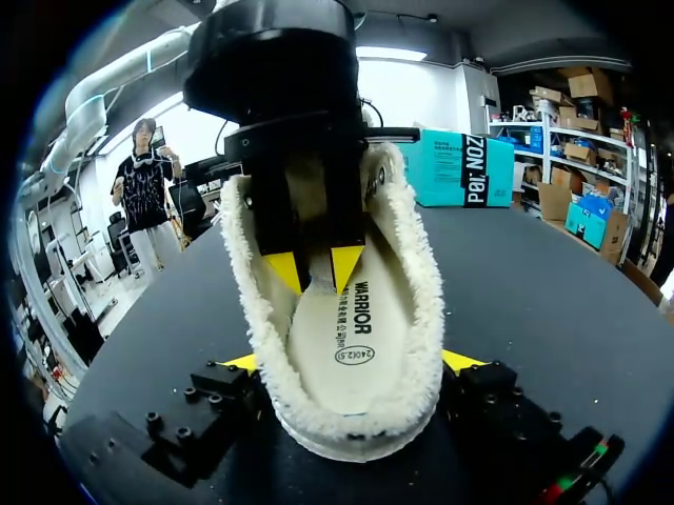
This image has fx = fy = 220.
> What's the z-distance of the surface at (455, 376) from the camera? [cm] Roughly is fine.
Roughly 7cm
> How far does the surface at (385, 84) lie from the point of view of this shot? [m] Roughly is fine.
Roughly 2.31m
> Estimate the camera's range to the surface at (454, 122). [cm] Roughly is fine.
Roughly 260cm
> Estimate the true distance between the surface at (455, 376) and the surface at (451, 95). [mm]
Roughly 3876mm
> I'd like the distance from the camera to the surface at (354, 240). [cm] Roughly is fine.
Roughly 13cm
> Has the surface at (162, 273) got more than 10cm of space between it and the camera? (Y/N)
Y
